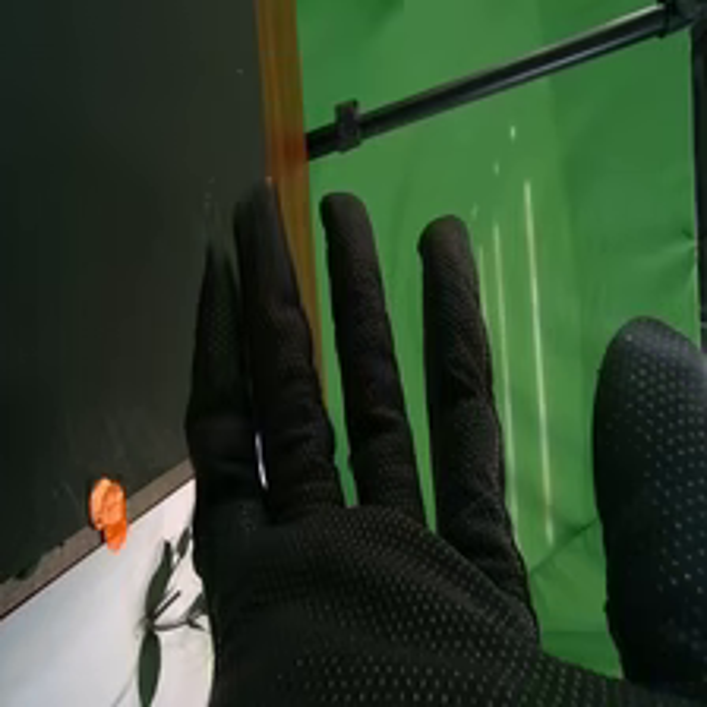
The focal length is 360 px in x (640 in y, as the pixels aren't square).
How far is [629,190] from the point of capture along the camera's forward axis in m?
1.175

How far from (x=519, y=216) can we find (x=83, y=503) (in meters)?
1.327

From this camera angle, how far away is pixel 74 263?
0.154 m

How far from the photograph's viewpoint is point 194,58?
254mm

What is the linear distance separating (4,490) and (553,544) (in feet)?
4.623

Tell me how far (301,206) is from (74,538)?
34.3 cm

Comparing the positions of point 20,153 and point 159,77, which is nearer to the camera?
point 20,153

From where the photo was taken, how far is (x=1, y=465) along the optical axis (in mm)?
123

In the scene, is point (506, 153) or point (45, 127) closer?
point (45, 127)

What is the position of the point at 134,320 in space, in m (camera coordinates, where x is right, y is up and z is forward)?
(-0.115, 0.009, 0.182)

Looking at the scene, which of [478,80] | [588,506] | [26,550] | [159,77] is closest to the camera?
[26,550]

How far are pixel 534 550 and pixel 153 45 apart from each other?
1362mm

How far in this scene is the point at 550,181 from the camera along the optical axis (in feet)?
4.014

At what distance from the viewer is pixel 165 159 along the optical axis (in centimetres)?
21.5

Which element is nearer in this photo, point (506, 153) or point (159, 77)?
point (159, 77)

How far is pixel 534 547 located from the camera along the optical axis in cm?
123.9

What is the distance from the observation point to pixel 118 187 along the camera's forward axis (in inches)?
7.06

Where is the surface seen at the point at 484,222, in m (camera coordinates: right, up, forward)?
(0.453, 0.256, 1.265)

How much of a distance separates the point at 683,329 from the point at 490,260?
2.031ft

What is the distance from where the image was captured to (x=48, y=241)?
0.473ft

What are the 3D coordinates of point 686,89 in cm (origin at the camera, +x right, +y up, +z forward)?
(106.4, 47.4, 114.5)

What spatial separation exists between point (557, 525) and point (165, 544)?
4.387 feet

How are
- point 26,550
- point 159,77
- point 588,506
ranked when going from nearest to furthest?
point 26,550
point 159,77
point 588,506
